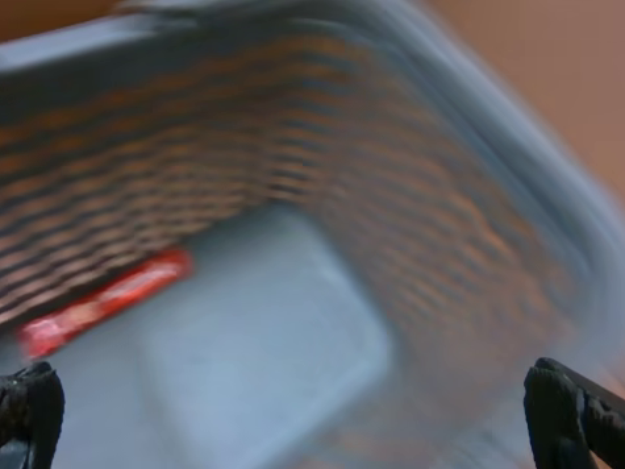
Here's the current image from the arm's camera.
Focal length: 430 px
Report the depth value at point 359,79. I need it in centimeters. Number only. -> 32.8
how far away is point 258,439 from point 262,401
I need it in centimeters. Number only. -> 3.1
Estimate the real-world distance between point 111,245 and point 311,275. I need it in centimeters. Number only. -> 19.6
